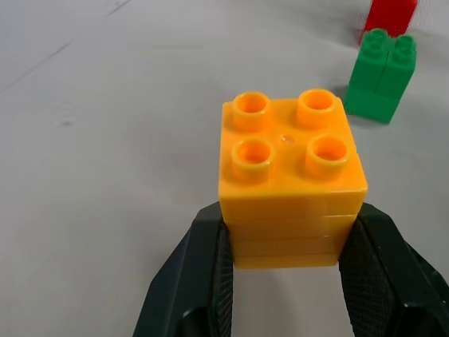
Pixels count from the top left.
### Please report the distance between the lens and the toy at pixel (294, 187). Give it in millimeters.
About 70 mm.

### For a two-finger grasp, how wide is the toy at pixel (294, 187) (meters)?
Something like 0.032 m.

